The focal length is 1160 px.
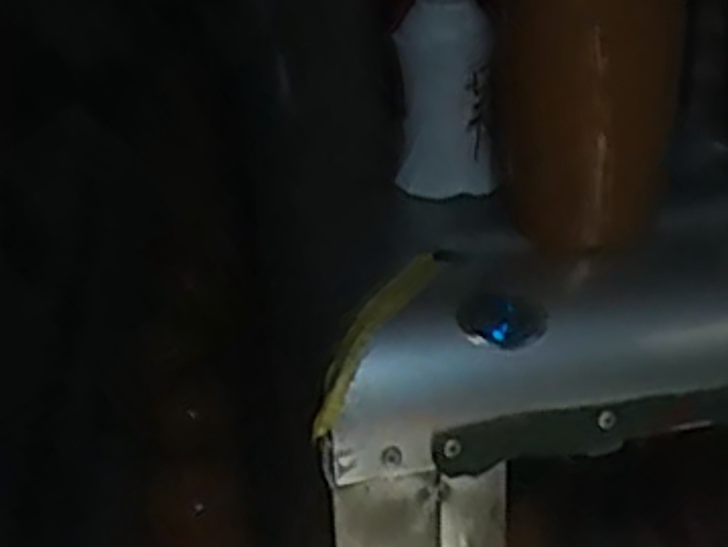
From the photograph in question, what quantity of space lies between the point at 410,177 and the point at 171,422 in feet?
1.41

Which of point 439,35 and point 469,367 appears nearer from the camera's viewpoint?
point 469,367

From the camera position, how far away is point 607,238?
56.9cm

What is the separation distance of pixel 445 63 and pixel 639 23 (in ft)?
0.34

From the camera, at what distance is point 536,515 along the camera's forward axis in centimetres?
86.7

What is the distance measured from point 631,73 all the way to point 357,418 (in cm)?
20.9

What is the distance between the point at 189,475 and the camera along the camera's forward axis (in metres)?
0.96

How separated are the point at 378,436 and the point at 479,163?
0.18 m

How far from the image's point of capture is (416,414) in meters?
0.52

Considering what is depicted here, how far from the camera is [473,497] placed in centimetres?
53.6

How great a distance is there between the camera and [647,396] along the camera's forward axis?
1.734ft

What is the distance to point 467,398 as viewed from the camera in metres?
0.52

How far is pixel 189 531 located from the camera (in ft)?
3.20

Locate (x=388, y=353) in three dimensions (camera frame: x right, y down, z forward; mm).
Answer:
(11, 36, 522)

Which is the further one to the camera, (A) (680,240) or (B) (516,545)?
(B) (516,545)

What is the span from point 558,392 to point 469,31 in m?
0.19

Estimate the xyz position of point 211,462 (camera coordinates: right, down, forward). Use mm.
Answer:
(-127, 159, 967)

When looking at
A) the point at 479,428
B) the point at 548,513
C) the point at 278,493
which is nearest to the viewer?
the point at 479,428

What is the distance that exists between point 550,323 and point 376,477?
4.18 inches

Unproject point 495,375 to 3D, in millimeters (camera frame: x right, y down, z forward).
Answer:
(60, 47, 525)

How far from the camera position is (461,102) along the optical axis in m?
0.60

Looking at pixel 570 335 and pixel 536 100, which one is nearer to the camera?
pixel 570 335

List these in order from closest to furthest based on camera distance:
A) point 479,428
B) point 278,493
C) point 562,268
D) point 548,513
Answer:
point 479,428
point 562,268
point 548,513
point 278,493
